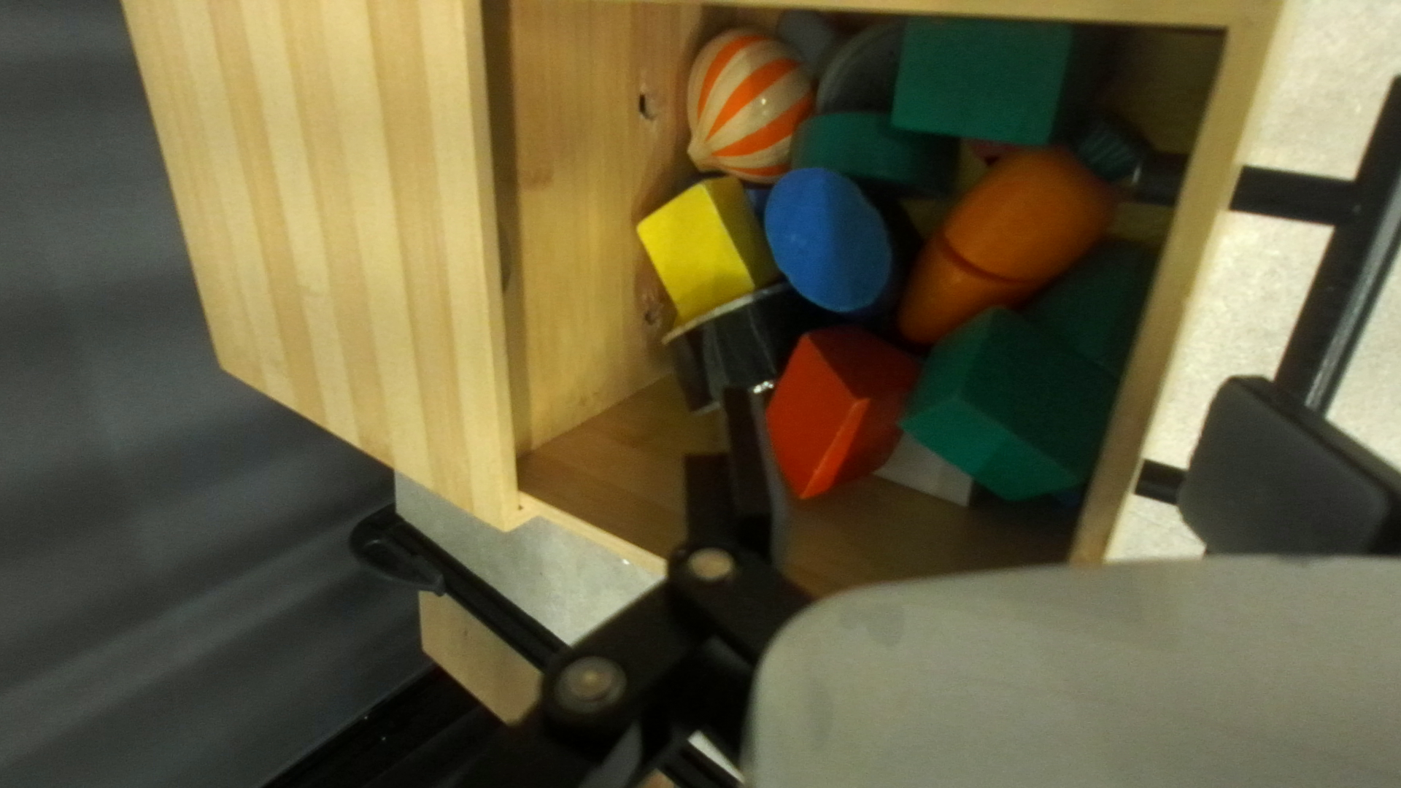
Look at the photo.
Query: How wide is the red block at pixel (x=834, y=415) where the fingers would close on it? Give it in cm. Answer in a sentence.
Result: Side to side, the width of the red block at pixel (x=834, y=415) is about 4.1 cm.
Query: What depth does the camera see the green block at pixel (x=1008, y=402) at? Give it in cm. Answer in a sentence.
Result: The green block at pixel (x=1008, y=402) is at a depth of 20.2 cm.
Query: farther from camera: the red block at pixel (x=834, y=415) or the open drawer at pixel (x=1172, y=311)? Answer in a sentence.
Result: Between the red block at pixel (x=834, y=415) and the open drawer at pixel (x=1172, y=311), the more distant from the lens is the red block.
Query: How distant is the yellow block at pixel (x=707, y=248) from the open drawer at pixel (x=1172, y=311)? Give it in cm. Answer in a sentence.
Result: distance from the open drawer at pixel (x=1172, y=311) to the yellow block at pixel (x=707, y=248) is roughly 15.4 cm
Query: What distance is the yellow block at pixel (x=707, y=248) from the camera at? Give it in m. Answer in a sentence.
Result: The camera is separated from the yellow block at pixel (x=707, y=248) by 0.262 m.
